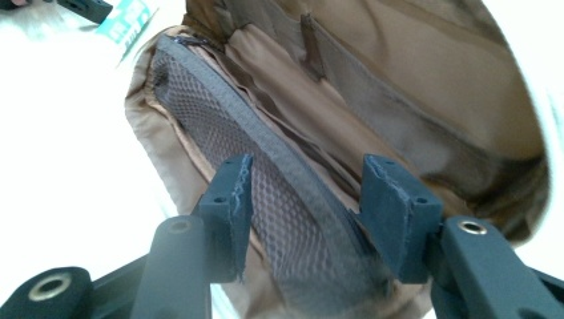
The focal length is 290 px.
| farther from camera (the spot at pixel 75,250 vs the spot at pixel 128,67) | The spot at pixel 128,67. |
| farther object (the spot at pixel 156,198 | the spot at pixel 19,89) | The spot at pixel 19,89. |
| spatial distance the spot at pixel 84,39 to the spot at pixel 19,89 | 7.2 centimeters. |
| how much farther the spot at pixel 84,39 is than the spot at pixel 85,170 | 8.0 centimeters. |
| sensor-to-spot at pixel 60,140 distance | 20.9 centimeters. |
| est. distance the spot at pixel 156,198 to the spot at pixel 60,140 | 9.7 centimeters. |
